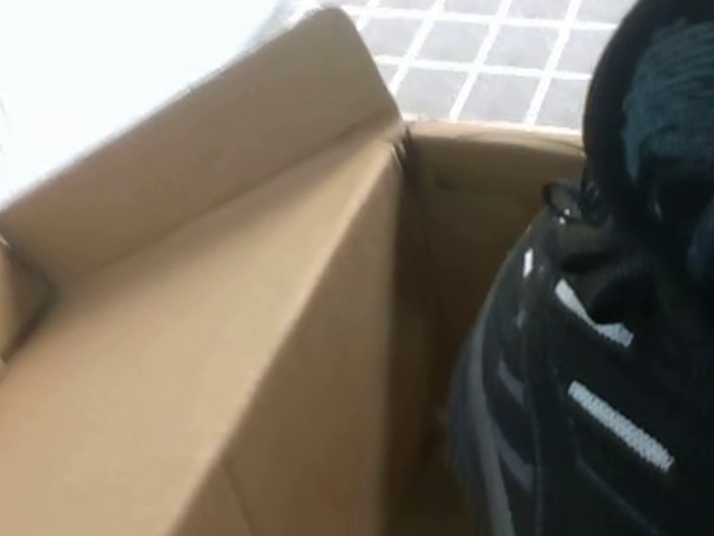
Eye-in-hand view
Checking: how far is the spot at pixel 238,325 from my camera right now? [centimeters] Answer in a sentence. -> The range from the camera to the spot at pixel 238,325 is 32.0 cm.
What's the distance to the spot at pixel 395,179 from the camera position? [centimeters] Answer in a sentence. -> The spot at pixel 395,179 sits 35.3 cm from the camera.
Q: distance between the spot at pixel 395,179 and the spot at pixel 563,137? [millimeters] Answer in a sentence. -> From the spot at pixel 395,179 to the spot at pixel 563,137 it is 53 mm.
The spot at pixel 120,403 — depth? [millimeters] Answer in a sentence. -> Along the camera's viewing axis, the spot at pixel 120,403 is 332 mm out.
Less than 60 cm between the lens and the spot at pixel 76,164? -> Yes
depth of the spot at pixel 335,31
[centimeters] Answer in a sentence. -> The z-distance from the camera to the spot at pixel 335,31 is 34.9 cm.
